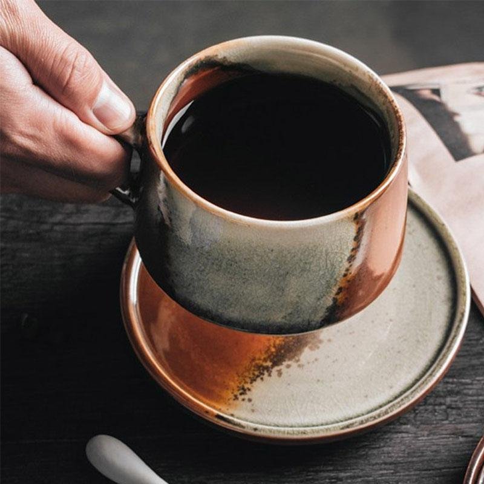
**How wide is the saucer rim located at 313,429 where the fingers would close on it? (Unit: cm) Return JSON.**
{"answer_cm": 11.9}

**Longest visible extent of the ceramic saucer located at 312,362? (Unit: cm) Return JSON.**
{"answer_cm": 12.4}

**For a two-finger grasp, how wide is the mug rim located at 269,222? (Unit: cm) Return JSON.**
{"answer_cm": 9.0}

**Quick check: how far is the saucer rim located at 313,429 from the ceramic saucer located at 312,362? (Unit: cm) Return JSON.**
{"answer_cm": 3.2}

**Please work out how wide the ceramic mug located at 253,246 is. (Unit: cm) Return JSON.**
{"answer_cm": 9.8}

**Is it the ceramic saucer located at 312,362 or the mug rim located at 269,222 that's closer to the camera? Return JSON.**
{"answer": "mug rim"}

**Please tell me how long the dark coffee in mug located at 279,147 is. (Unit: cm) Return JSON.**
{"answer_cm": 8.7}

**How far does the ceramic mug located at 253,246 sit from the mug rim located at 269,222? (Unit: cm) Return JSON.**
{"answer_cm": 1.1}

